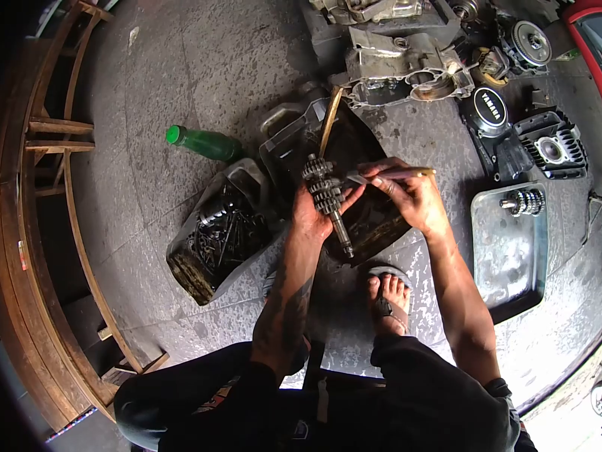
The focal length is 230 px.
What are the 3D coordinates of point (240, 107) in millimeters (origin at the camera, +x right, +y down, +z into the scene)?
(-153, -282, 492)

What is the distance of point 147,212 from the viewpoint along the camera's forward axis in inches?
23.06

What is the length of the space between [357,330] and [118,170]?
2.914ft

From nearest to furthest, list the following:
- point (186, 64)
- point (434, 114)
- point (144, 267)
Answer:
point (434, 114), point (186, 64), point (144, 267)

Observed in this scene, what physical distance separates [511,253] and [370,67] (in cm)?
54.9

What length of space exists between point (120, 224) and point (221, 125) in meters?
0.50

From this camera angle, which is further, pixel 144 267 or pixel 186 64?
pixel 144 267

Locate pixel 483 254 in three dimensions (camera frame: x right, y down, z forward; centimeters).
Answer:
(43.2, 7.0, 42.5)

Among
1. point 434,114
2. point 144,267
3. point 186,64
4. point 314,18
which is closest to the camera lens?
point 314,18

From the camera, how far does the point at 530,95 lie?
0.31 meters

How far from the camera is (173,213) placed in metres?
0.56

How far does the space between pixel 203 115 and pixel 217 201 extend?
9.77 inches

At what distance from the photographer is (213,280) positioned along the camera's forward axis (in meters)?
0.54

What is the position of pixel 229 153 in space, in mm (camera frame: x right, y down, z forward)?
(-149, -144, 440)

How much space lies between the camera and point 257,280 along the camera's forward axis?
0.55 metres

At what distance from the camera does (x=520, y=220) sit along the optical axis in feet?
1.27

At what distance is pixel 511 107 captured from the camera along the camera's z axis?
13.71 inches

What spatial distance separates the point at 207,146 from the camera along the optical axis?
1.287 ft

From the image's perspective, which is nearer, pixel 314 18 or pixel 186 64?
pixel 314 18

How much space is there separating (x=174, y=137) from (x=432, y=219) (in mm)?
386

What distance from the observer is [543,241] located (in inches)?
13.78

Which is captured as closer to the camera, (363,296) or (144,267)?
(363,296)

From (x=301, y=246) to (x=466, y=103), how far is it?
47.2cm
